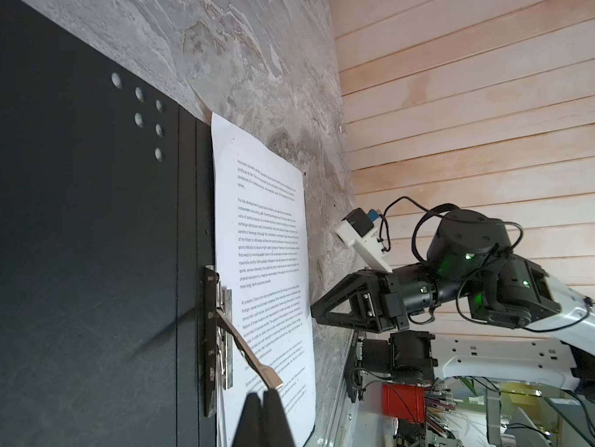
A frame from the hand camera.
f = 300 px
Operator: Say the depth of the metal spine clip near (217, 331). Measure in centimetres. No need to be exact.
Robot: Depth: 21 centimetres.
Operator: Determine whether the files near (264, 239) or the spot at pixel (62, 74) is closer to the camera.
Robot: The spot at pixel (62, 74), by the look of it.
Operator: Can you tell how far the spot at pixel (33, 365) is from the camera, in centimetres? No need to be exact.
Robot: The camera is 10 centimetres from the spot at pixel (33, 365).
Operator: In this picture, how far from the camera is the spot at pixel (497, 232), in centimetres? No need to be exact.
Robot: 36 centimetres from the camera.
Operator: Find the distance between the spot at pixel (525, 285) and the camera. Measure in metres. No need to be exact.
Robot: About 0.40 metres from the camera.
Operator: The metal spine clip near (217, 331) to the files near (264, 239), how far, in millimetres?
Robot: About 109 millimetres apart.
